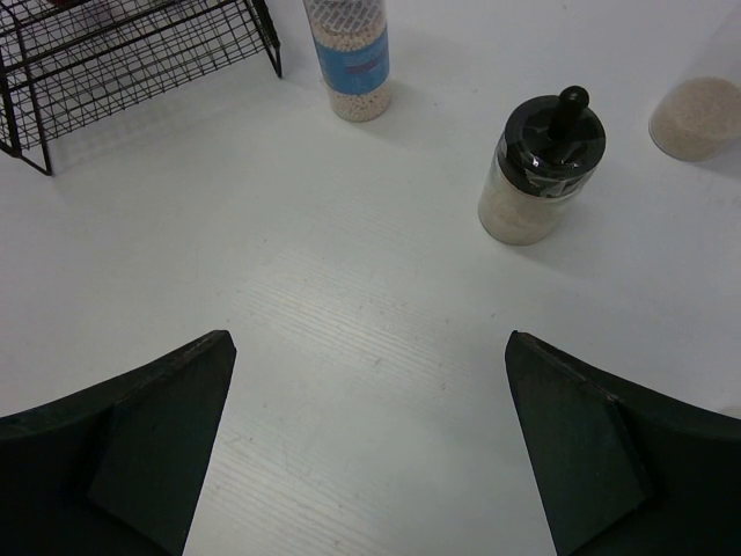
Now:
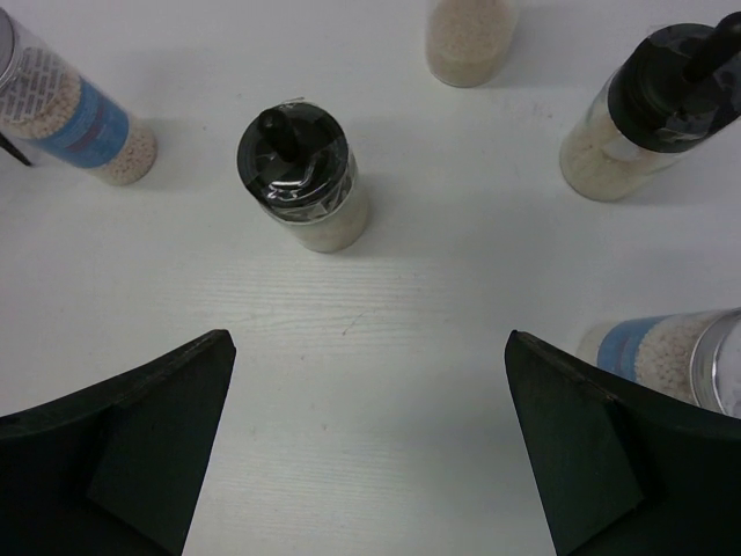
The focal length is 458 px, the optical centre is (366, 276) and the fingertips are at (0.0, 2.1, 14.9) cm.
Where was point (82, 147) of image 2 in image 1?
[356, 73]
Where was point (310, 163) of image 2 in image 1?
[569, 148]
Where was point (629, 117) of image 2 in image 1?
out of view
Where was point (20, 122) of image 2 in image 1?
[336, 31]
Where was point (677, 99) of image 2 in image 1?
out of view
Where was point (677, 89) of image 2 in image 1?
out of view
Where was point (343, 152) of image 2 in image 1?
[599, 150]
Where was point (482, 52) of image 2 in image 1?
[714, 132]
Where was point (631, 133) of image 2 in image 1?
out of view
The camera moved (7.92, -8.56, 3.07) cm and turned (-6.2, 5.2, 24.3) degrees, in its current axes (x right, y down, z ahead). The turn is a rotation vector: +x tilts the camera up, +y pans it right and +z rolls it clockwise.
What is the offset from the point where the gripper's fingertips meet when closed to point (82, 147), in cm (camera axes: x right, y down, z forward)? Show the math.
Match in image 1: (356, 73)
Lens distortion: small
With the camera's turn undone = (356, 73) rotated by (6.2, -5.2, -24.3) degrees = (214, 42)
Parallax in x = 214 - 82 = 132 px
Pixels from centre = 214 - 366 = -152 px
Depth = (focal length · move right - pixels from centre · move ahead) / parallax = (458 · 7.92 - (-152) · 3.07) / 132 = (3627.36 - (-466.64)) / 132 = 4094 / 132 = 31.0 cm
Right of the camera ≈ -19.4 cm
Down from the camera ≈ -8.9 cm
Offset = (right, down, depth) - fingertips = (-19.4, -8.9, 31.0) - (0.0, 2.1, 14.9) = (-19.4, -11.0, 16.1) cm
Between the fingers? no
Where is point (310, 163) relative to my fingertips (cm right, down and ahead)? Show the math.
Match in image 1: (569, 148)
Lens distortion: small
With the camera's turn undone = (569, 148) rotated by (6.2, -5.2, -24.3) degrees = (449, 33)
Parallax in x = 449 - 310 = 139 px
Pixels from centre = 449 - 366 = 83 px
Depth = (focal length · move right - pixels from centre · move ahead) / parallax = (458 · 7.92 - 83 · 3.07) / 139 = (3627.36 - 254.81) / 139 = 3372.55 / 139 = 24.3 cm
Right of the camera = (x - centre x) · depth / focal length = (310 - 366) · 24.3 / 458 = -3.0 cm
Down from the camera = (y - centre y) · depth / focal length = (163 - 276) · 24.3 / 458 = -6.0 cm
Offset = (right, down, depth) - fingertips = (-3.0, -6.0, 24.3) - (0.0, 2.1, 14.9) = (-3.0, -8.1, 9.4) cm
Between the fingers? no
